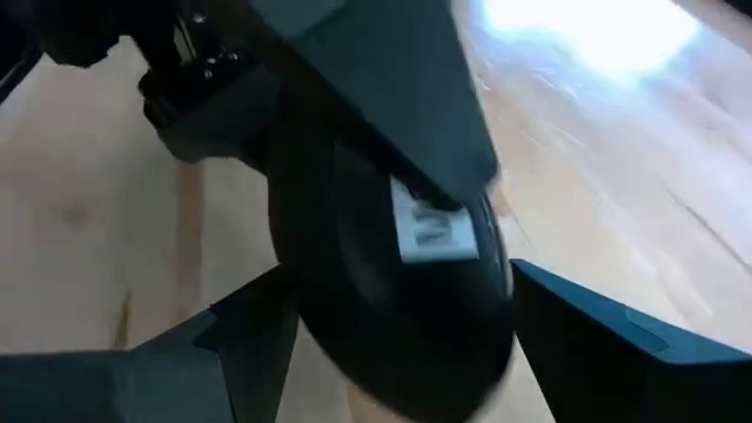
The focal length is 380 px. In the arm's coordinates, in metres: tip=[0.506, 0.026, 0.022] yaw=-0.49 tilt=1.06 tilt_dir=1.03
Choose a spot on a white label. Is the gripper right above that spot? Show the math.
White label: pixel (434, 227)
Spot straight below the gripper: (413, 277)
Offset right in the picture ~ -0.004 m
Offset up in the picture ~ -0.014 m (as if seen from straight overhead; perspective puts the point's pixel above the landing spot)
Picture right, in the arm's axes = (cos(yaw), sin(yaw)) = (cos(-0.49), sin(-0.49)) = (0.882, -0.471)
Picture up, in the arm's axes = (-sin(yaw), cos(yaw)) = (0.471, 0.882)
Move = offset right * picture right + offset up * picture up = -0.004 * (0.882, -0.471) + (-0.014) * (0.471, 0.882) = (-0.010, -0.010) m
Target = tip + move = (0.506, 0.026) + (-0.010, -0.010) = (0.496, 0.016) m
Length of the move = sqrt((-0.010)**2 + (-0.010)**2) = 0.014 m
Lined up (within 0.02 m)? 0.014 < 0.02, so yes
